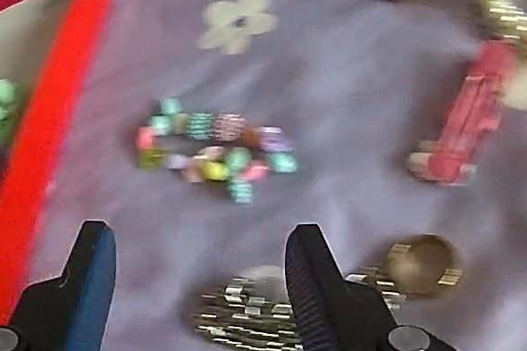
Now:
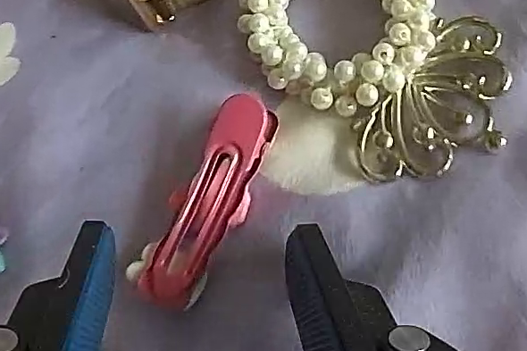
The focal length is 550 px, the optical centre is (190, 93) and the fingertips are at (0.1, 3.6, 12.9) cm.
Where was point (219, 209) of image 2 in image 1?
[480, 118]
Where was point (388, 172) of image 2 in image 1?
out of view
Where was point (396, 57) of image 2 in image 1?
out of view
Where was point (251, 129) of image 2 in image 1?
[496, 68]
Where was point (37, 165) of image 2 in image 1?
[315, 92]
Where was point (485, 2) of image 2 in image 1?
out of view
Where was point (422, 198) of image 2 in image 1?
out of view
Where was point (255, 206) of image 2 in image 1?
[498, 119]
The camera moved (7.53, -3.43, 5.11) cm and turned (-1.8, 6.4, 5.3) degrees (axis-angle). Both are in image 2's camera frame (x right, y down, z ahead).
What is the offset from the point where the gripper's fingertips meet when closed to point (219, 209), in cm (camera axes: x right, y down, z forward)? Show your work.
Same point in image 1: (480, 118)
Lens distortion: too large to triangulate
Estimated depth ≈ 13.3 cm
Right of the camera = (x − centre x) × depth / focal length = (219 − 190) × 13.3 / 550 = 0.7 cm
Down from the camera = (y − centre y) × depth / focal length = (209 − 93) × 13.3 / 550 = 2.8 cm
From the fingertips = (right, down, depth) − fingertips = (0.7, 2.8, 13.3) − (0.1, 3.6, 12.9) = (0.6, -0.8, 0.4) cm
Would the fingertips close on that exact spot? maybe
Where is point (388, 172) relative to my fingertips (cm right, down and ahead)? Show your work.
Same point in image 1: out of view, so can't triangulate
Estimated depth ≈ 12.3 cm
Right of the camera ≈ 4.7 cm
Down from the camera ≈ 1.9 cm
From the fingertips = (right, down, depth) − fingertips = (4.7, 1.9, 12.3) − (0.1, 3.6, 12.9) = (4.6, -1.7, -0.6) cm
Would the fingertips close on that exact spot? no
